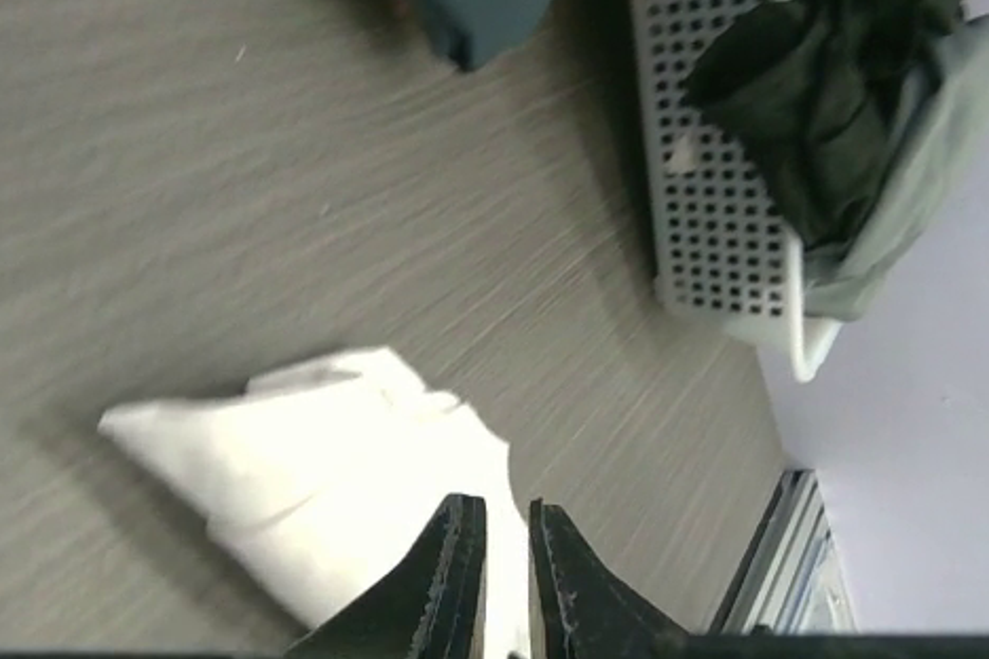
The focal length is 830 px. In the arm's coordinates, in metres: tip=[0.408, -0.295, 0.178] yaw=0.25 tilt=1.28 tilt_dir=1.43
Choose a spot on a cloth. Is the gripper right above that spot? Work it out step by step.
Cloth: pixel (954, 93)
Going straight down, the gripper lands at: (73, 541)
Gap right in the picture ≈ 0.331 m
Gap up in the picture ≈ 0.238 m
Picture right, in the arm's axes = (cos(yaw), sin(yaw)) = (cos(0.25), sin(0.25)) = (0.969, 0.247)
Picture up, in the arm's axes = (-sin(yaw), cos(yaw)) = (-0.247, 0.969)
Move = gap right × picture right + gap up × picture up = 0.331 × (0.969, 0.247) + 0.238 × (-0.247, 0.969) = (0.262, 0.312) m
New position = tip + move = (0.408, -0.295) + (0.262, 0.312) = (0.670, 0.017) m
Distance to move = √(0.262² + 0.312²) = 0.407 m
Lined up (within 0.02 m)? 0.407 ≥ 0.02, so no
